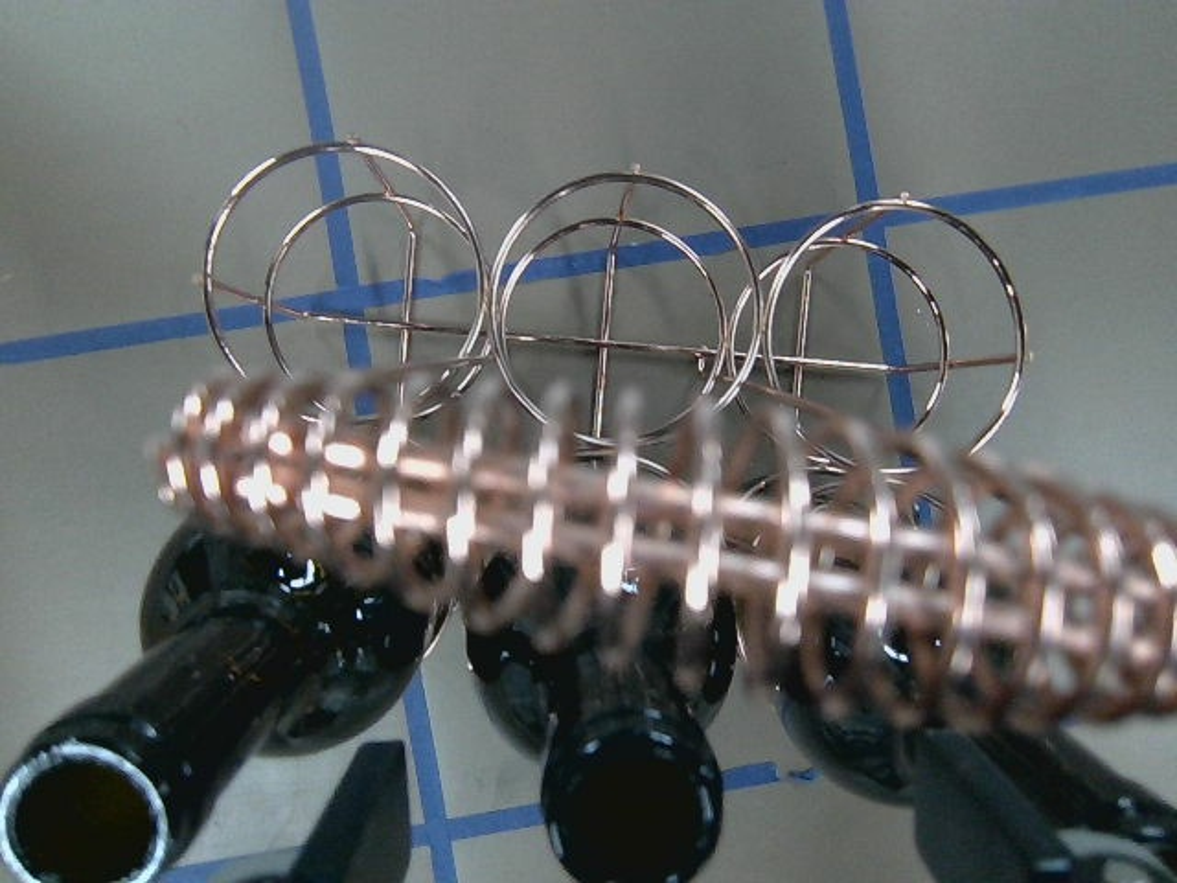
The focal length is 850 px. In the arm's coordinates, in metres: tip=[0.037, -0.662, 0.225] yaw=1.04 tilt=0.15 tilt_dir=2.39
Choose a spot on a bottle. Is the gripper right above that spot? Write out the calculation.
Bottle: at (276, 657)
Where the gripper would land: (656, 755)
Offset right in the image ~ -0.073 m
Offset up in the image ~ 0.018 m
Image right, in the arm's axes = (cos(yaw), sin(yaw)) = (cos(1.04), sin(1.04)) = (0.506, 0.862)
Image up, in the arm's axes = (-sin(yaw), cos(yaw)) = (-0.862, 0.506)
Move = offset right * image right + offset up * image up = -0.073 * (0.506, 0.862) + 0.018 * (-0.862, 0.506) = (-0.052, -0.054) m
New position = tip + move = (0.037, -0.662) + (-0.052, -0.054) = (-0.015, -0.716) m
Length of the move = sqrt((-0.052)**2 + (-0.054)**2) = 0.075 m
Lined up (within 0.02 m)? 0.075 >= 0.02, so no
